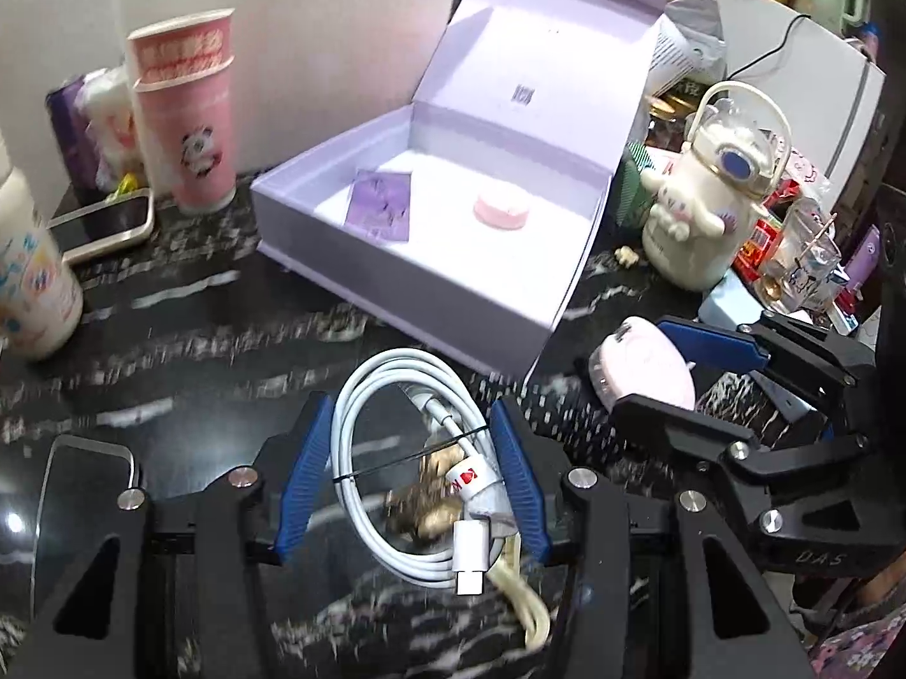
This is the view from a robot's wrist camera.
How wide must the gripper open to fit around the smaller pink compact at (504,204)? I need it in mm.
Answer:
My estimate is 46 mm.
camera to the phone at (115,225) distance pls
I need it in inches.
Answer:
Approximately 10.9 in.
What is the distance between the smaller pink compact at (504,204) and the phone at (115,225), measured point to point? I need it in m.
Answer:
Estimated: 0.352 m.
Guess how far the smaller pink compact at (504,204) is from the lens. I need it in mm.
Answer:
About 319 mm from the camera.
